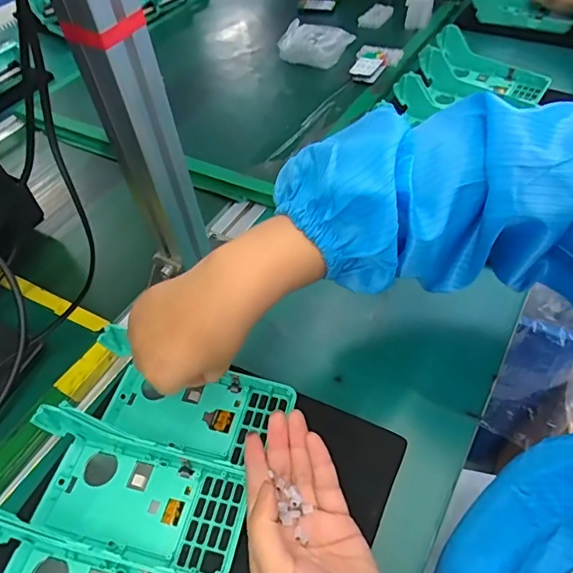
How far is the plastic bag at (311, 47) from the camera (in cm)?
74.5
